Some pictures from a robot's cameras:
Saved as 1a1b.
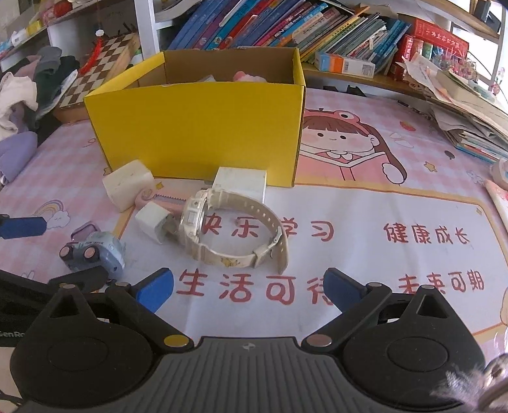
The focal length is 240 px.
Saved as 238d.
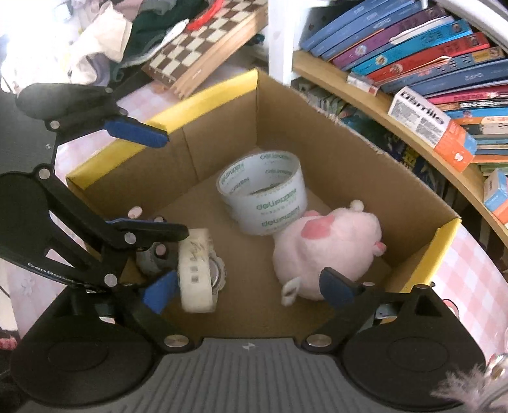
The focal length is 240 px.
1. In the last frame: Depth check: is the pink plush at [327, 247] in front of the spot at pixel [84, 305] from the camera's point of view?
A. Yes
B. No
B.
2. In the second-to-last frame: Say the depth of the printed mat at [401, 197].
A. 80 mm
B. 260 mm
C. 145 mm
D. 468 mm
B.
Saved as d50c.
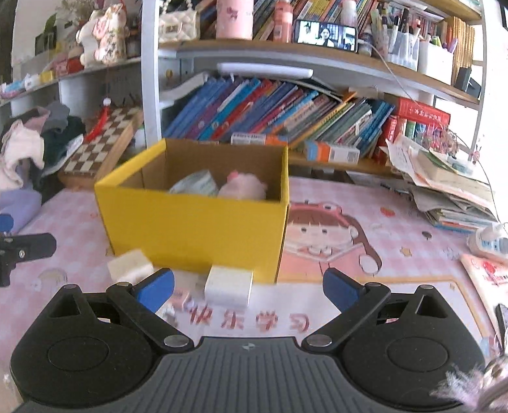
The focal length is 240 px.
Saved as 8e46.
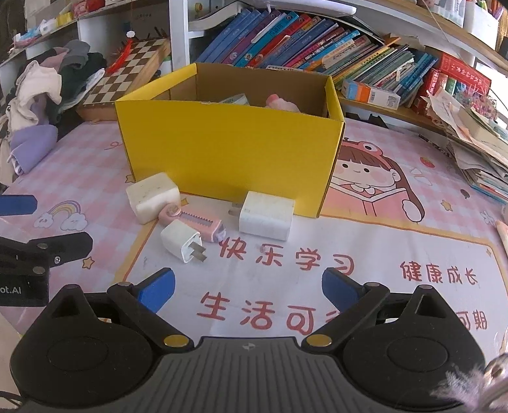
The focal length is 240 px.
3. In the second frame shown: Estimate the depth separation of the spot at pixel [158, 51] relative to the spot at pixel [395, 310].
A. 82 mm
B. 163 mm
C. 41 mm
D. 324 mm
D.
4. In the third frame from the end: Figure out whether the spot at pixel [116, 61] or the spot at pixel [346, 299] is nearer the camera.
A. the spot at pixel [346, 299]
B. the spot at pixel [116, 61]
A.
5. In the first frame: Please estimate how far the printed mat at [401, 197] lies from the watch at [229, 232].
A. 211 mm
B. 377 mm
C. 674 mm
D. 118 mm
A.
